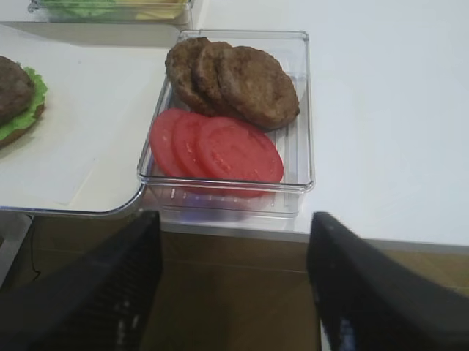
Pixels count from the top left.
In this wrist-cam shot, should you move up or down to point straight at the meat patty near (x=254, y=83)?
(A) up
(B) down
A
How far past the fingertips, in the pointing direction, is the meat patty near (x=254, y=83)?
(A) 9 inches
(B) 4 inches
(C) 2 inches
A
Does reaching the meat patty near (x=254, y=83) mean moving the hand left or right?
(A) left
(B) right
B
